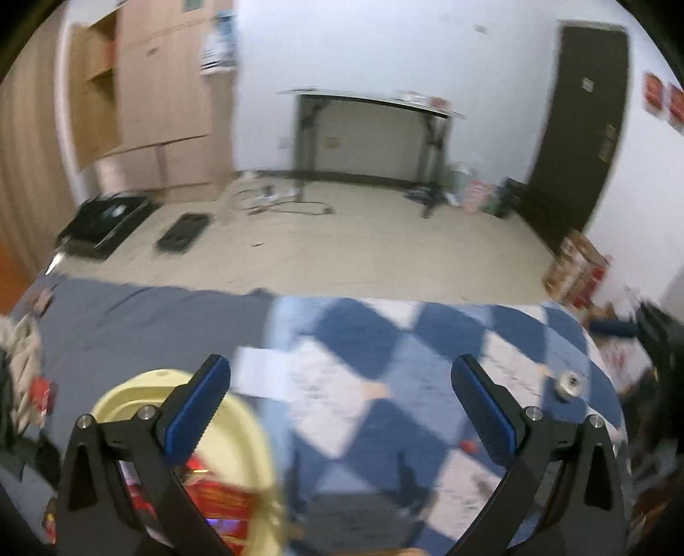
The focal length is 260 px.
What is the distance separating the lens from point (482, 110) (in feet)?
4.478

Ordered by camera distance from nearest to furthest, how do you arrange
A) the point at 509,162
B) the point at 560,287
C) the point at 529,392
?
the point at 529,392, the point at 560,287, the point at 509,162

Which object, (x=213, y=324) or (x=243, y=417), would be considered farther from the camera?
(x=213, y=324)

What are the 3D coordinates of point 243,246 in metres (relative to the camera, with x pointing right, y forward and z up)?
(-0.441, 1.160, 0.155)

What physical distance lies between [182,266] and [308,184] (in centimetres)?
103.5

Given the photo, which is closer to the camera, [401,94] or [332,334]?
[332,334]

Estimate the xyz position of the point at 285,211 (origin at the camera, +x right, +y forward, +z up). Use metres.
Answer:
(-0.301, 1.434, 0.391)

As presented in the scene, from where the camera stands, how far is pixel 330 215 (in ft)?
4.743

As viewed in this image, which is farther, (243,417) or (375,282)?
(375,282)

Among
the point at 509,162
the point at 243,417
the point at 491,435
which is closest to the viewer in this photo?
the point at 491,435

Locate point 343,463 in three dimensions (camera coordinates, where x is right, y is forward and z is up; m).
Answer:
(0.004, 0.231, -0.194)

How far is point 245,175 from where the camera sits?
1664mm

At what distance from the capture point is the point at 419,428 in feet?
0.849

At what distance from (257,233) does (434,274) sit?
874 mm

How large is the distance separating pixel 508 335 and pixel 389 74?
1.659 meters

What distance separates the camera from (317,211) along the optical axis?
1.457 metres

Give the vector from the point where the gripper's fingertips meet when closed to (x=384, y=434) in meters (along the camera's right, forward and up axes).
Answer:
(0.051, 0.124, -0.136)

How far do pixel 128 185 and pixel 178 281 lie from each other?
1.044 m

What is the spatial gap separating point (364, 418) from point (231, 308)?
23.8cm

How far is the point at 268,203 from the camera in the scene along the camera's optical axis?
1460 mm

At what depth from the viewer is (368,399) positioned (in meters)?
0.283

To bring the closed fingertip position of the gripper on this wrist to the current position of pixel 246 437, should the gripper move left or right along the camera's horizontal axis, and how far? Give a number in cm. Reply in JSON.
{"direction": "left", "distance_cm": 9.4}

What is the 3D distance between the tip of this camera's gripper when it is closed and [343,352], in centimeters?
20.0

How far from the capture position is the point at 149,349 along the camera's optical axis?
0.938ft

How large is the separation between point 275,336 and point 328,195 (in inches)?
56.36

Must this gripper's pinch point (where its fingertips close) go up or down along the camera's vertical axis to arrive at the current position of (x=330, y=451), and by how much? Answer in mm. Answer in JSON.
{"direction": "down", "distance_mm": 148}

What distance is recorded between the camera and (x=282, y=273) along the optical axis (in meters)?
1.066
